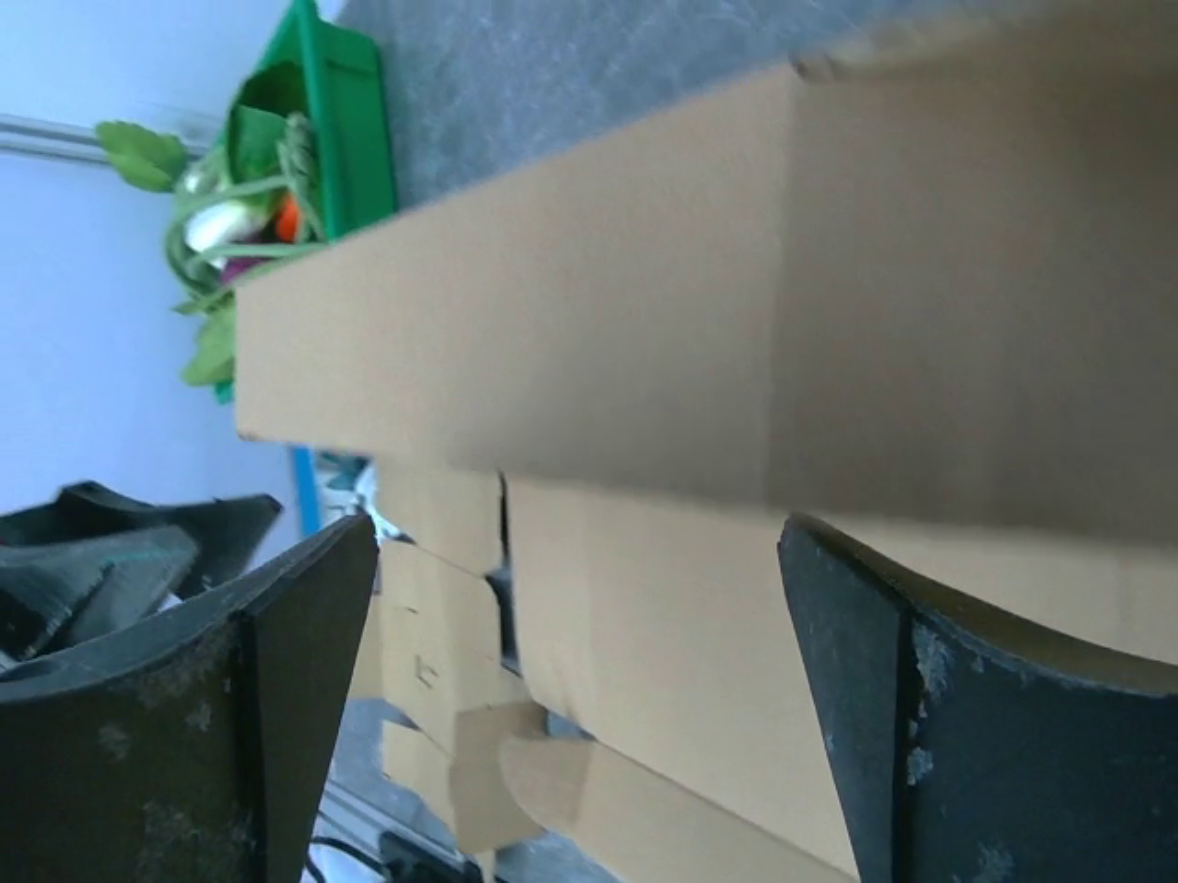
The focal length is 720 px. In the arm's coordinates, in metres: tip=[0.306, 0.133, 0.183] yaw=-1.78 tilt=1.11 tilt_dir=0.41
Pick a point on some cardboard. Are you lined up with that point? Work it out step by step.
Cardboard: pixel (869, 298)
Going straight down, the gripper lands at: (933, 470)
Error right in the image: about 0.069 m, ignoring height (the point only appears left of the landing spot because of the viewpoint)
Error up in the image: about 0.039 m
Image right, in the arm's axes = (cos(yaw), sin(yaw)) = (cos(-1.78), sin(-1.78)) = (-0.208, -0.978)
Image up, in the arm's axes = (-sin(yaw), cos(yaw)) = (0.978, -0.208)
Move = error right * image right + error up * image up = 0.069 * (-0.208, -0.978) + 0.039 * (0.978, -0.208) = (0.024, -0.076) m
Goal = tip + move = (0.306, 0.133) + (0.024, -0.076) = (0.330, 0.057) m
Distance to move = sqrt(0.024^2 + (-0.076)^2) = 0.080 m
Lined up (within 0.02 m)? 0.080 >= 0.02, so no
